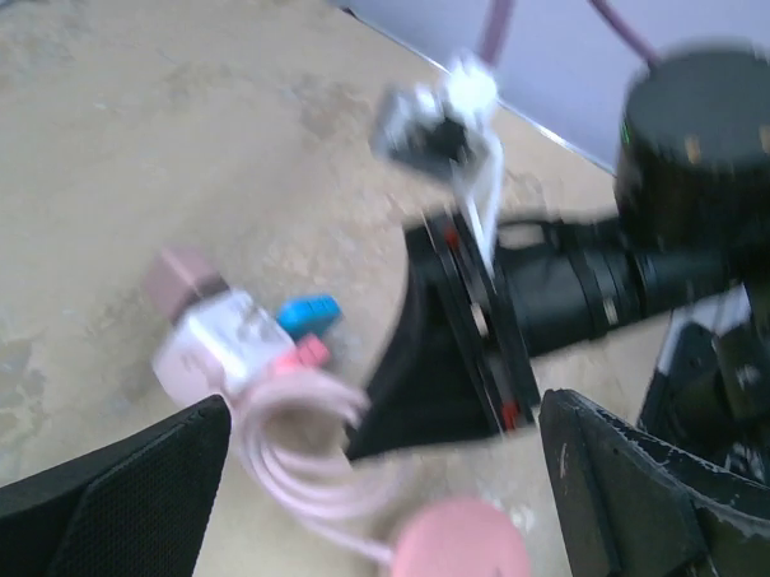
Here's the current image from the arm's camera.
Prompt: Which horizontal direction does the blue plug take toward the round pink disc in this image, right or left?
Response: Right.

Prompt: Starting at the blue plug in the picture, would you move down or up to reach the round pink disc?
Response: Down.

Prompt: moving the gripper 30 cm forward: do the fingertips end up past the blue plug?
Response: Yes.

